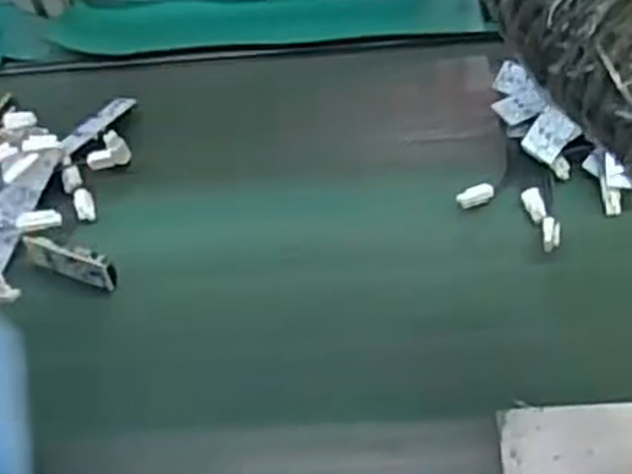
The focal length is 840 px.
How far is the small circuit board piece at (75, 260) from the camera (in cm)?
52.7
